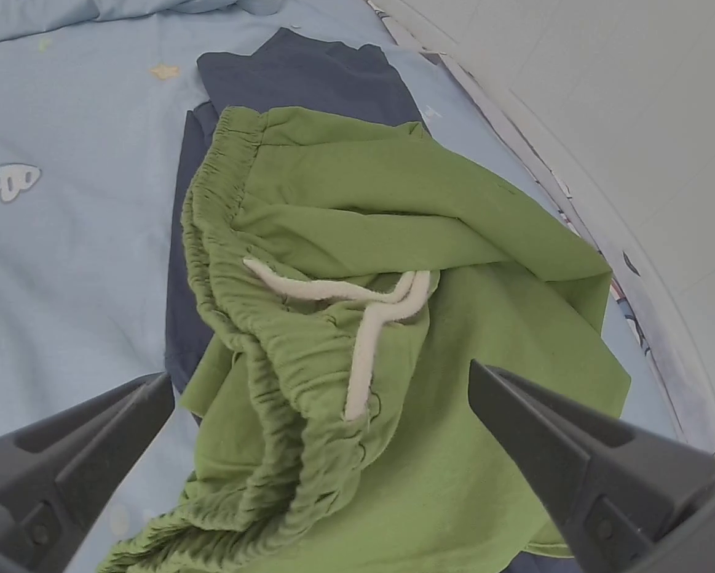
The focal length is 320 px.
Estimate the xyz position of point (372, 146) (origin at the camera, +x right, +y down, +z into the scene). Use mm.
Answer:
(10, -83, 180)

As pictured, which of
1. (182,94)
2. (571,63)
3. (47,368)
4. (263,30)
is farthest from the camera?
(263,30)

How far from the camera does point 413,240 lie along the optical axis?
0.519 feet

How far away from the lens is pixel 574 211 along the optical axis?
336 millimetres

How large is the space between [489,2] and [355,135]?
15.50 inches

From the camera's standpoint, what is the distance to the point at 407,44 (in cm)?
42.5

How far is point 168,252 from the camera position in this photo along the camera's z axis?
17.9 centimetres

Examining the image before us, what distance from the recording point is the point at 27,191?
0.500 ft

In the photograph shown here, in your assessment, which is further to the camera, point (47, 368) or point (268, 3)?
point (268, 3)

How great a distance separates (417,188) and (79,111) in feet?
1.004

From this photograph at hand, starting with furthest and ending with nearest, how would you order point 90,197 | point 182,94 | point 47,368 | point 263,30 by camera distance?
point 263,30, point 182,94, point 90,197, point 47,368

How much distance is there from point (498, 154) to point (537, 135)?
7.5 centimetres

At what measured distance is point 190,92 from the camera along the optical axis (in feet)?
0.797

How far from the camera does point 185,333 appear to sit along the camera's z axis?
16.0cm

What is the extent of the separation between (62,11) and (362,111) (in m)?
0.469

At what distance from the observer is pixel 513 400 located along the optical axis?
0.271 feet

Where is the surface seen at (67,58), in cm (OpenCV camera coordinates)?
(-34.1, -25.4, 21.4)

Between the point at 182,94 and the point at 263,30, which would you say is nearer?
the point at 182,94

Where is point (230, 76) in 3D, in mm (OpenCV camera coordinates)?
(-123, -202, 250)

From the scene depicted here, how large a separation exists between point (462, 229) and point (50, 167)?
0.299 m

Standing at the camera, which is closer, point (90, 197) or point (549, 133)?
point (90, 197)

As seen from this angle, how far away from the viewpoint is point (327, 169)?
177 millimetres

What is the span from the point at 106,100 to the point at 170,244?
0.188 m
